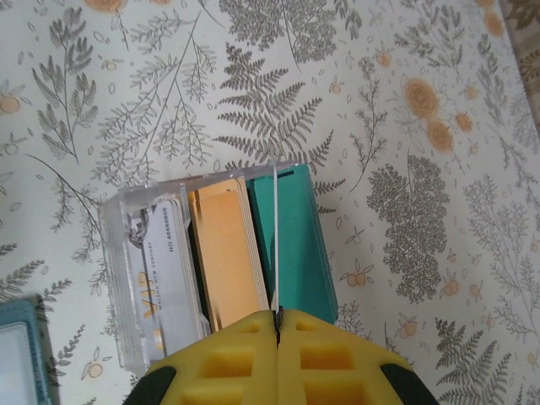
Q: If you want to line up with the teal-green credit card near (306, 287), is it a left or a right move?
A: Right.
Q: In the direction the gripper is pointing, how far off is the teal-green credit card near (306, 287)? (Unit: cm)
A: 7.7 centimeters.
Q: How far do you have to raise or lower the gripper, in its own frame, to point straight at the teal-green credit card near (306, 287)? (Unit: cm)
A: Down: 4.9 centimeters.
